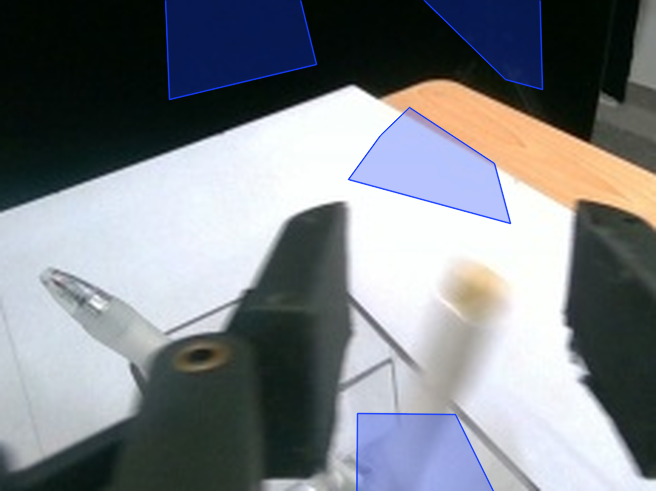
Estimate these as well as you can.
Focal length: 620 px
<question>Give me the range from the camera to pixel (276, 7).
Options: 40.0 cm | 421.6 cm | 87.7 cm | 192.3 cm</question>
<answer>87.7 cm</answer>
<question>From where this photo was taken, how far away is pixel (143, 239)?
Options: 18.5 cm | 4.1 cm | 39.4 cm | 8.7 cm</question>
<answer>39.4 cm</answer>
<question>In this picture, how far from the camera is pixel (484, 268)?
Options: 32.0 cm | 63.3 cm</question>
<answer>32.0 cm</answer>
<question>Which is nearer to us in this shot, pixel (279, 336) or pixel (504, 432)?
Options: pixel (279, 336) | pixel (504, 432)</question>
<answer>pixel (279, 336)</answer>
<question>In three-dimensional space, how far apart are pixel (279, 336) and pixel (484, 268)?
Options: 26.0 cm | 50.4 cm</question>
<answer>26.0 cm</answer>
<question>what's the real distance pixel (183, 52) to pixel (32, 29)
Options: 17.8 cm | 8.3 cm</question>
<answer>17.8 cm</answer>
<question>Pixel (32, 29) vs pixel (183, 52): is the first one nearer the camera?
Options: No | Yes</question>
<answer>Yes</answer>
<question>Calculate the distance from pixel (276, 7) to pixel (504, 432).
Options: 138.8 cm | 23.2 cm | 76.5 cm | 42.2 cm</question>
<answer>76.5 cm</answer>
